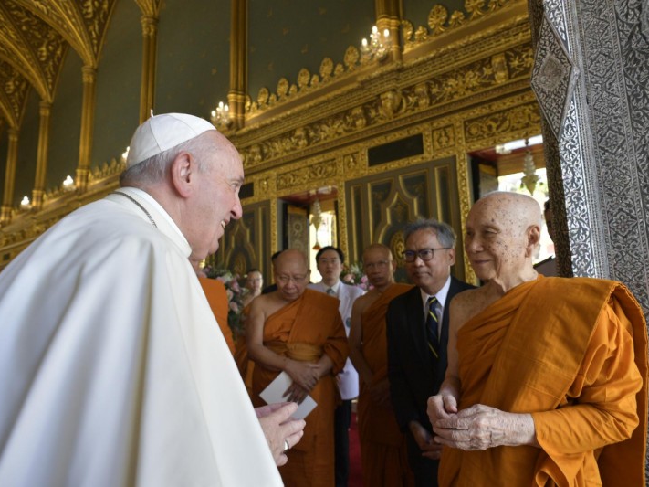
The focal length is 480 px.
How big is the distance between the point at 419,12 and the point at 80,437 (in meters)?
6.77

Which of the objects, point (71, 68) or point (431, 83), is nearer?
point (431, 83)

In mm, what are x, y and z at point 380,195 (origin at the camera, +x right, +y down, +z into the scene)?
(766, -653, 6594)

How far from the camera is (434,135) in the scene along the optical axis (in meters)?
6.07

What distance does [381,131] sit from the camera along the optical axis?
21.6ft

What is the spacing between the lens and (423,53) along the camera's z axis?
6177 mm

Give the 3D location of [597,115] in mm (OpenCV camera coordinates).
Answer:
(1189, -557, 2084)

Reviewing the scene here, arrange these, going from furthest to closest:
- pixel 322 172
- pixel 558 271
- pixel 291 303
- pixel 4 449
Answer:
pixel 322 172
pixel 291 303
pixel 558 271
pixel 4 449

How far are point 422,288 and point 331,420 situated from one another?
127 cm

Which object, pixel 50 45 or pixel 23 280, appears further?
pixel 50 45

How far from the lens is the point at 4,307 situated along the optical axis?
0.86m

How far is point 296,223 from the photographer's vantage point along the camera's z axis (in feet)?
27.1

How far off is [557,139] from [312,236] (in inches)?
257

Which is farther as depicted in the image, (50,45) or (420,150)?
(50,45)

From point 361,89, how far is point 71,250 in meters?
6.28

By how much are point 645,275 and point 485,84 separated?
4199mm

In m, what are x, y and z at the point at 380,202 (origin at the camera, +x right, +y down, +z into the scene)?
(0.76, -0.56, 6.58)

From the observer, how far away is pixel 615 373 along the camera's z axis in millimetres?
1482

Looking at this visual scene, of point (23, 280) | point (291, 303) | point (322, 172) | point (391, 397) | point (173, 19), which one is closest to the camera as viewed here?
point (23, 280)

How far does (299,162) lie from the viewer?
7701mm

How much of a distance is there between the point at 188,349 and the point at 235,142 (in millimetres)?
8308

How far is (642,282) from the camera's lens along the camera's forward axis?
6.25ft

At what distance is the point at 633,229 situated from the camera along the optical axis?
194 cm
